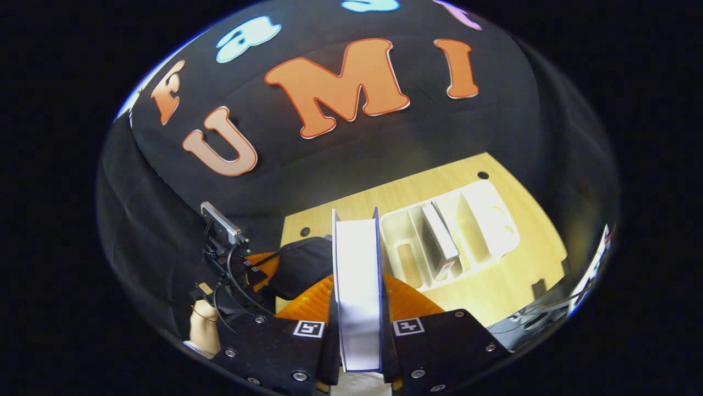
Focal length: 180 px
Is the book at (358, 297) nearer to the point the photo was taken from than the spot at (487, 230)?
Yes
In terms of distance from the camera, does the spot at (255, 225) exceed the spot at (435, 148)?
Yes
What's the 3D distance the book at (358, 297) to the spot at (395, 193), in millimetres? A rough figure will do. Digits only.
709
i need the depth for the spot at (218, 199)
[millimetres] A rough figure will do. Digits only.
741
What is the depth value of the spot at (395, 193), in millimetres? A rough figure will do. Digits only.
788
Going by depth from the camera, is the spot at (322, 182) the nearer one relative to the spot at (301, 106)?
No
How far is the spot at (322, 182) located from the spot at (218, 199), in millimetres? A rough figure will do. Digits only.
591
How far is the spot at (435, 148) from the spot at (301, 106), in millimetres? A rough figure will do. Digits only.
589
